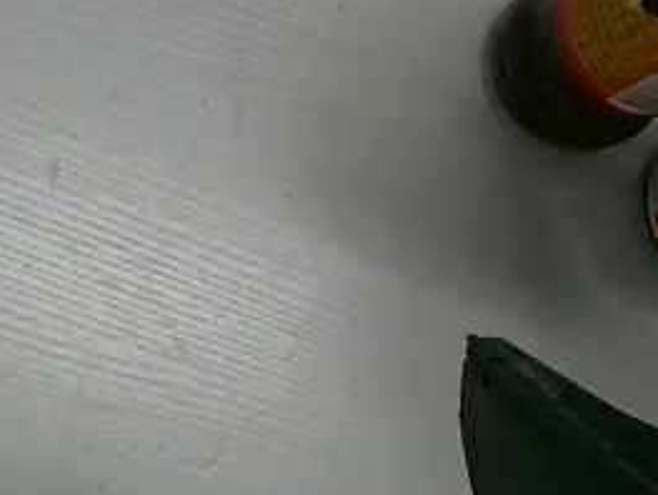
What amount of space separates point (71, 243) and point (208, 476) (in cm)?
8.6

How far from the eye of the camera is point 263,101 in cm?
34.0

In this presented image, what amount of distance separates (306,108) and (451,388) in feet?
0.360

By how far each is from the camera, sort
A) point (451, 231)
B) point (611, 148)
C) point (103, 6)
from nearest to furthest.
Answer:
point (103, 6), point (451, 231), point (611, 148)

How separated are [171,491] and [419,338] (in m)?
0.100

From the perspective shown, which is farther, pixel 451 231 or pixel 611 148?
pixel 611 148

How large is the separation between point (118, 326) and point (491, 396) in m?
0.194

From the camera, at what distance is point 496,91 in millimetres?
374

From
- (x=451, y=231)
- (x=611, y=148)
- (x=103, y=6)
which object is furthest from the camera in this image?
(x=611, y=148)

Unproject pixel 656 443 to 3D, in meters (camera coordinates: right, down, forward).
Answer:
(0.033, 0.020, 0.105)

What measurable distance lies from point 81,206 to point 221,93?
63 mm

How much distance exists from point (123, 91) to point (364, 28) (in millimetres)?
92

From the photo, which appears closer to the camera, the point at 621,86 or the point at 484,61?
the point at 621,86

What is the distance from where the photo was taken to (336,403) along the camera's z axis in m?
0.331

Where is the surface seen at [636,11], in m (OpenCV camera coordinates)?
(0.092, -0.071, 0.306)

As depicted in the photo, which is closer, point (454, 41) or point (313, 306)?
point (313, 306)

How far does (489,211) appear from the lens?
36.5 cm

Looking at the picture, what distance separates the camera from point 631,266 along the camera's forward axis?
0.383 m

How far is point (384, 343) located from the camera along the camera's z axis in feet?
1.119

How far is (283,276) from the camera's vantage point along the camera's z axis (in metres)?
0.332

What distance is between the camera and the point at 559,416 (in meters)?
0.112

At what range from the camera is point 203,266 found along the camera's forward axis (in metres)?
0.322

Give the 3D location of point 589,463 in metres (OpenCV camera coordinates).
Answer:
(0.026, 0.022, 0.102)
